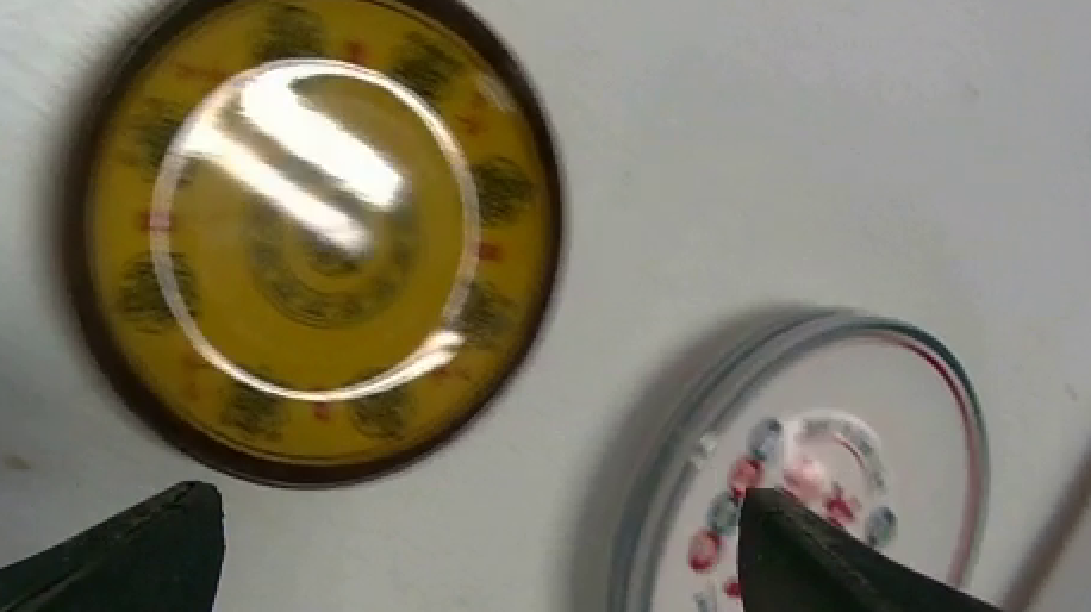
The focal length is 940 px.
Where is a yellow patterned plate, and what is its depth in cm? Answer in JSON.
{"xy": [313, 232], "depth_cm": 27.5}
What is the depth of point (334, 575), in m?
0.311
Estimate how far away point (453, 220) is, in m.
0.296
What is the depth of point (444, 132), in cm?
28.7
